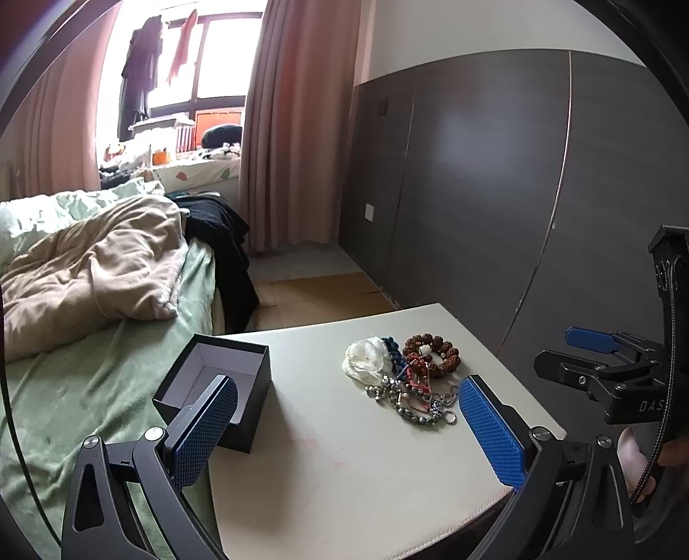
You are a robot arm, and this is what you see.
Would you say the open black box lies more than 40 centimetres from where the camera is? No
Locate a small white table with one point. (345, 474)
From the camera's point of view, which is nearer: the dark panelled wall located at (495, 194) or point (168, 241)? Point (168, 241) is closer to the camera.
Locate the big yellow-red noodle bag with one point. I'd need a view that shows the big yellow-red noodle bag, and this one doesn't.
